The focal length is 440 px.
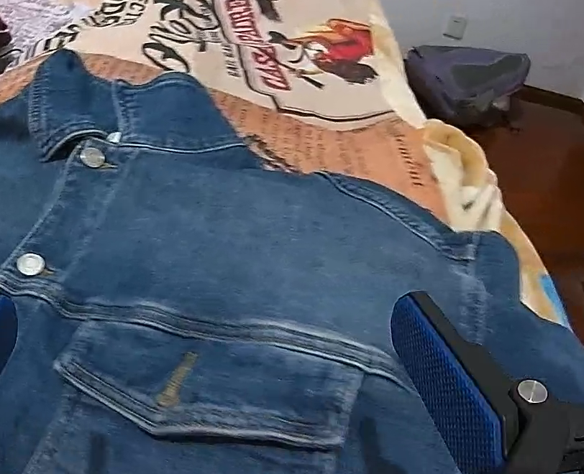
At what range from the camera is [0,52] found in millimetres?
385

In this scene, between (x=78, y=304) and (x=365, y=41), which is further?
(x=365, y=41)

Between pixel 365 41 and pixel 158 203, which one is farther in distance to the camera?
pixel 365 41

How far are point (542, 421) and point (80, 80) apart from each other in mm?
363

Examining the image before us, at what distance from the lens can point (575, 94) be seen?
1.74m

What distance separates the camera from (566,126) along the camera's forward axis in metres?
1.69

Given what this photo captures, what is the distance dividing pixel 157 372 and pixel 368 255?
4.90 inches

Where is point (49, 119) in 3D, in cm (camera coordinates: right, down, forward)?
(-17.4, -8.3, 27.8)

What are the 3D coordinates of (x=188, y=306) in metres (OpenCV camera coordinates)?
(-0.047, 0.033, 0.201)

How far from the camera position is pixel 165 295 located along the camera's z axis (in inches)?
8.16

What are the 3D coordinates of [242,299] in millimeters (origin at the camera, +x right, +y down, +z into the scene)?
(-23, 29, 206)

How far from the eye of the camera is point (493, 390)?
0.08m

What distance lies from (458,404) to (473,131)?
61.21 inches

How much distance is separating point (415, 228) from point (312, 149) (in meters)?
0.16

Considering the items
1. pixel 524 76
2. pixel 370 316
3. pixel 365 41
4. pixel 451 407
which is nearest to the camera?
pixel 451 407

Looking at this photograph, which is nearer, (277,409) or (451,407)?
(451,407)

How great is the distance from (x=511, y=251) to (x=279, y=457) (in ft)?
0.61

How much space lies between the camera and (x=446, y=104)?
1336 millimetres

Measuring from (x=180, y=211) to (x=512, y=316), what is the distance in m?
0.20

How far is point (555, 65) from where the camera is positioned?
161.7 cm

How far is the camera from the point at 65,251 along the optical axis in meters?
0.23

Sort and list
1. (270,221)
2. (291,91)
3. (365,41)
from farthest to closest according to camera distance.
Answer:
(365,41), (291,91), (270,221)

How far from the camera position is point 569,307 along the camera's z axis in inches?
39.81
